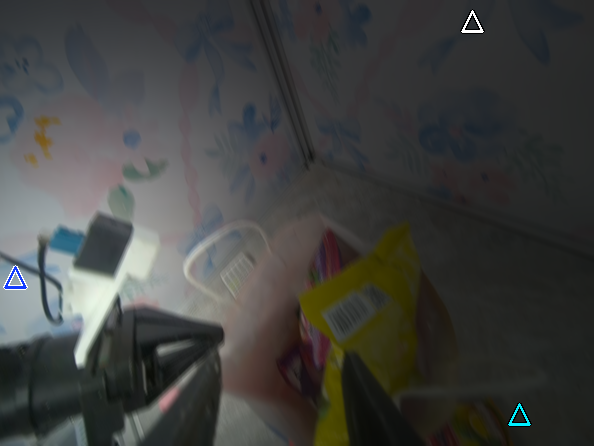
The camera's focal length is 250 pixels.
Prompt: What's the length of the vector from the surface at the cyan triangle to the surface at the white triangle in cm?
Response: 48.7

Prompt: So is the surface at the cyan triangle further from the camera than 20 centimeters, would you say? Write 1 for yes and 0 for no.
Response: 1

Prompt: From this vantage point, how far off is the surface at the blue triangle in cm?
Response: 38.9

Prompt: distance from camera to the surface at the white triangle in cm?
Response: 34.6

